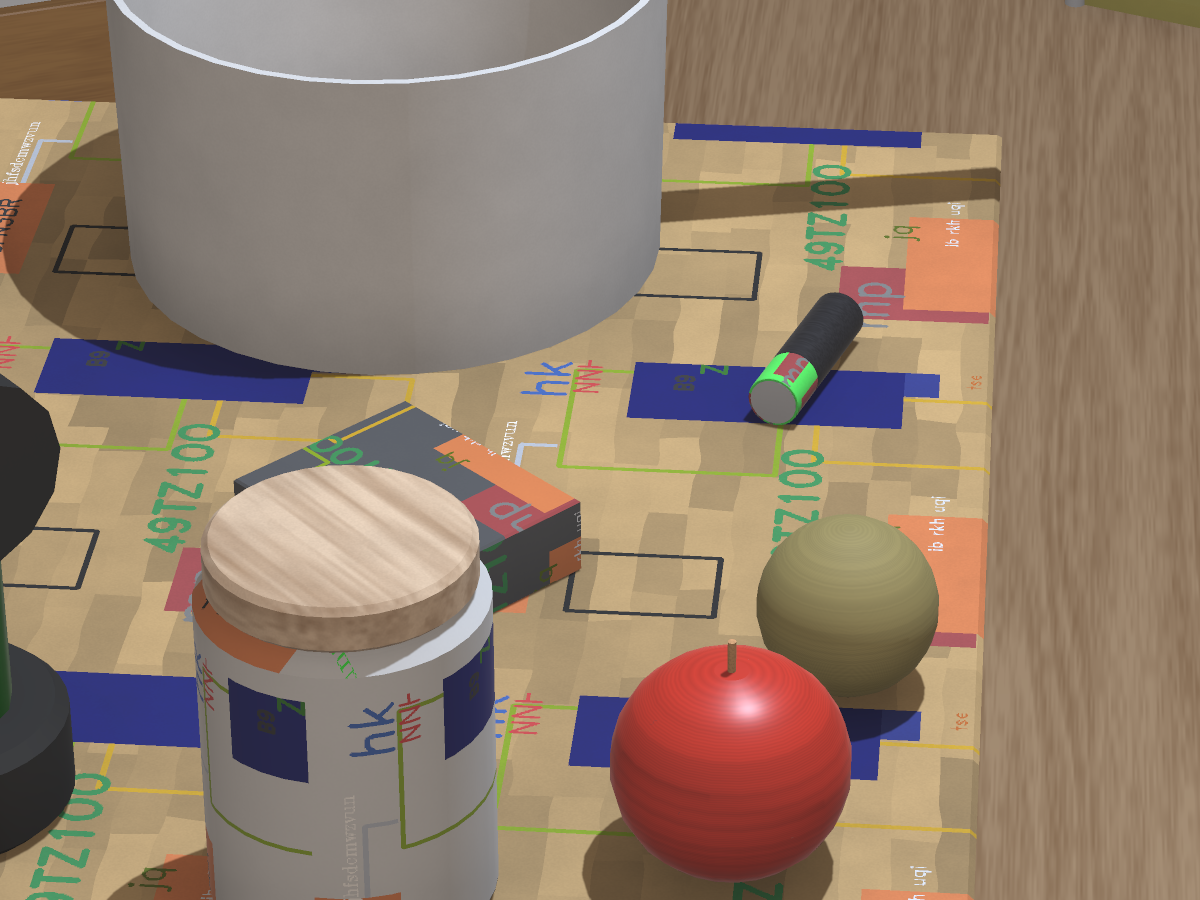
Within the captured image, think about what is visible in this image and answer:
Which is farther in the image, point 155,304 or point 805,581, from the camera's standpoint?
point 155,304

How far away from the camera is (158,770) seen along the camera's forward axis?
1.406 meters

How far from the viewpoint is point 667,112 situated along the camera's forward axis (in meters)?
3.146

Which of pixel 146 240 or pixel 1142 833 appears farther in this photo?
pixel 1142 833

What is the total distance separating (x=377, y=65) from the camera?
1758mm

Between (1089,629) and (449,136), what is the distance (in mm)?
1111

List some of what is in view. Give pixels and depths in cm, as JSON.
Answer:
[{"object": "jar", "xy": [346, 691], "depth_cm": 126.6}]

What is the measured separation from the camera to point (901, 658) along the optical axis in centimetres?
141.2

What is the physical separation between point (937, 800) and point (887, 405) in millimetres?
232

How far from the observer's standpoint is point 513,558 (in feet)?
4.838

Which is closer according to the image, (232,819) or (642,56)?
(232,819)

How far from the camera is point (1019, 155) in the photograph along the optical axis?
3089 millimetres

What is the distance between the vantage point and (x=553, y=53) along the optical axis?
1.564 meters

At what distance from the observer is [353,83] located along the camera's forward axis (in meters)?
1.546

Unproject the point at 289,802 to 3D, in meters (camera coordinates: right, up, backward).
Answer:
(-0.087, -0.099, -1.289)

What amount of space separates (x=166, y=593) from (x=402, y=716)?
23.3 centimetres

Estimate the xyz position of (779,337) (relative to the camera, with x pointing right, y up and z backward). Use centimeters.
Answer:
(6.3, 4.0, -162.9)
